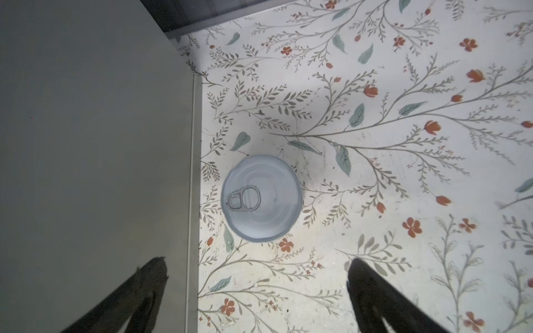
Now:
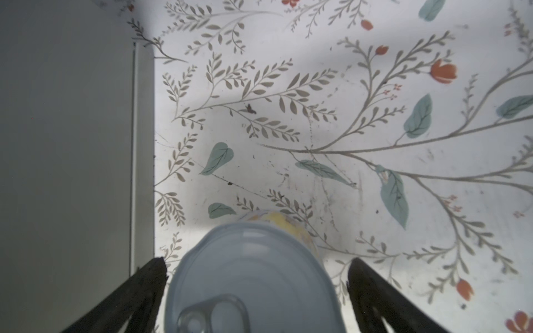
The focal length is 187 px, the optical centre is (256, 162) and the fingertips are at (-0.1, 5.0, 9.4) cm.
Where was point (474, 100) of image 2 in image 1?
[387, 106]
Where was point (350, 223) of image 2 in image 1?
[318, 175]
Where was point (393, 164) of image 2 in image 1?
[343, 141]
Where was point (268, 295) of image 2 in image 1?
[269, 183]
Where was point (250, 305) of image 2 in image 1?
[260, 188]
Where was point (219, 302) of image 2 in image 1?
[246, 189]
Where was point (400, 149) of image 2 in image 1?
[347, 133]
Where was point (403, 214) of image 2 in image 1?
[348, 168]
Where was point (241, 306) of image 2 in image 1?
[256, 189]
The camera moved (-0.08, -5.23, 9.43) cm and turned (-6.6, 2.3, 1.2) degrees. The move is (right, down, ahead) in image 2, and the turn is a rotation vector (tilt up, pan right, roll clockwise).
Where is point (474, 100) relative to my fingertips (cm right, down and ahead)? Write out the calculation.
Match in image 1: (387, 106)
Lens distortion: small
Without the rotation = (387, 106) rotated by (6.6, -2.3, -1.2) degrees = (380, 81)
Shift in x = 380 − 474 = -94 px
Pixels from centre = 380 − 256 = 124 px
Depth = (focal length × move right − pixels from centre × move ahead) ÷ shift = (187 × (-0.08) − 124 × 9.43) ÷ (-94) = (-14.96 − 1169.32) ÷ (-94) = -1184.28 ÷ (-94) = 12.6 cm
Right of the camera ≈ 14.7 cm
Down from the camera ≈ -3.9 cm
From the fingertips = (right, down, depth) − fingertips = (14.7, -3.9, 12.6) − (-0.1, 5.0, 9.4) = (14.8, -8.9, 3.2) cm
Would closing now pinch that exact spot? no
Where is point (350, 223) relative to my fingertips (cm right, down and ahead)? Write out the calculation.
Match in image 1: (318, 175)
Lens distortion: small
Without the rotation = (318, 175) rotated by (6.6, -2.3, -1.2) degrees = (310, 152)
Shift in y = 152 − 223 = -71 px
Pixels from centre = 152 − 162 = -10 px
Depth = (focal length × move down − pixels from centre × move ahead) ÷ shift = (187 × (-5.23) − (-10) × 9.43) ÷ (-71) = (-978.01 − (-94.3)) ÷ (-71) = -883.71 ÷ (-71) = 12.4 cm
Right of the camera ≈ 6.2 cm
Down from the camera ≈ 3.9 cm
From the fingertips = (right, down, depth) − fingertips = (6.2, 3.9, 12.4) − (-0.1, 5.0, 9.4) = (6.3, -1.1, 3.0) cm
Would closing now pinch that exact spot? no
